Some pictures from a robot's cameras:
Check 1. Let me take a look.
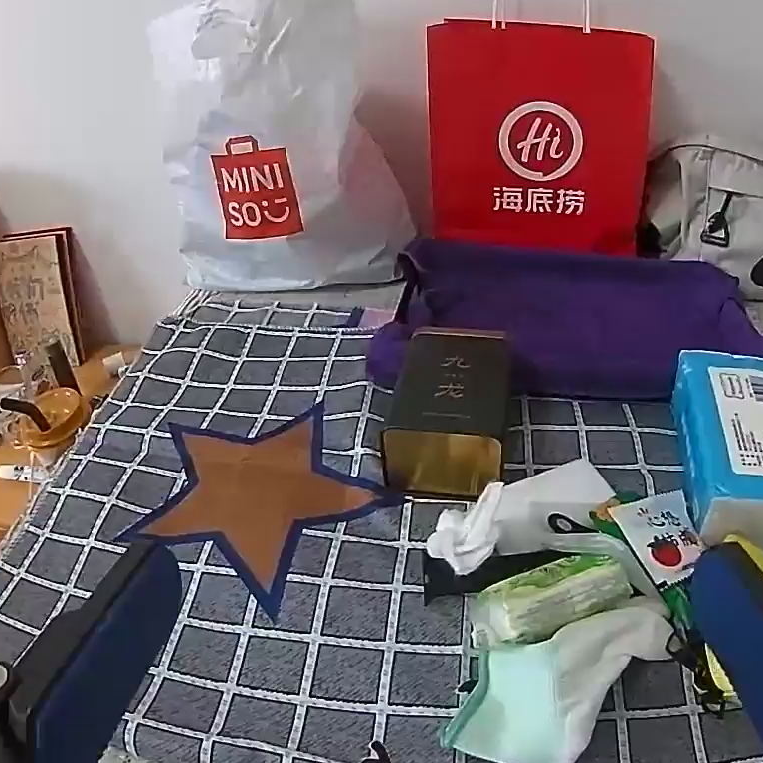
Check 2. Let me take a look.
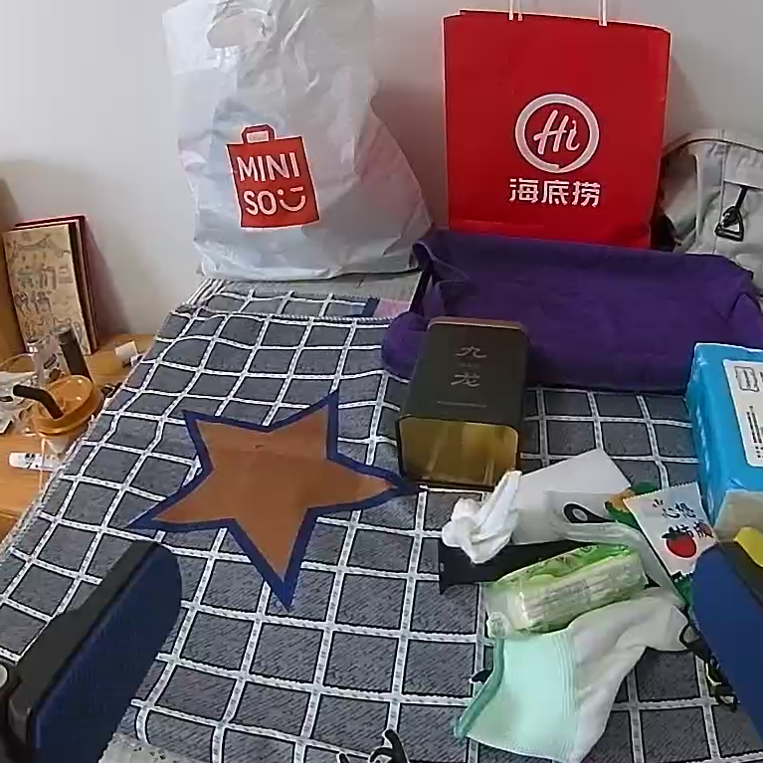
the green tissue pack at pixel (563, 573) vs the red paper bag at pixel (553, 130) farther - The red paper bag
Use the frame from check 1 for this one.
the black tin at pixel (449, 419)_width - 0.08 meters
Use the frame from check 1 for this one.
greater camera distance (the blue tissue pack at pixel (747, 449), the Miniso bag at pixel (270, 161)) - The Miniso bag
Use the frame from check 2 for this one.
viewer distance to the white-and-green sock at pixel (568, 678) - 0.26 meters
